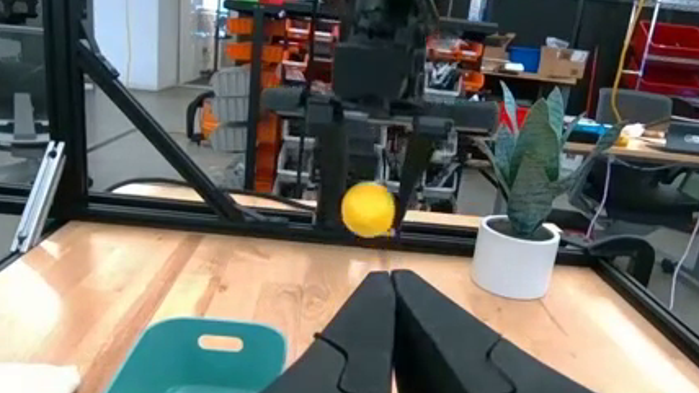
[INFO] viewer distance to pixel (267, 243) (centimetres): 69.5
[INFO] the lemon at pixel (369, 211) z distance from camera (centimetres): 39.8
[INFO] pixel (616, 256) or pixel (631, 72) in front: pixel (616, 256)
